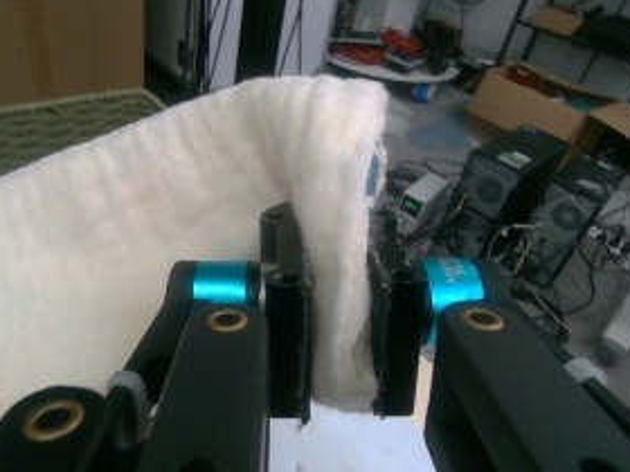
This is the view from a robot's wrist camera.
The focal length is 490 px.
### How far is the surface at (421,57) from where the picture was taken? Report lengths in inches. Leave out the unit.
107.1

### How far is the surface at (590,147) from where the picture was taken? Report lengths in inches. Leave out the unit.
93.4

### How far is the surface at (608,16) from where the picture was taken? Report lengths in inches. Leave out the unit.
100.2

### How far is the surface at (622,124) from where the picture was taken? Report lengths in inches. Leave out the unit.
84.6

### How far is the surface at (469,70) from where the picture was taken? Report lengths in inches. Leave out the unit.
116.0

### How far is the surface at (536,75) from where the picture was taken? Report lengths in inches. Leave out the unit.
99.5

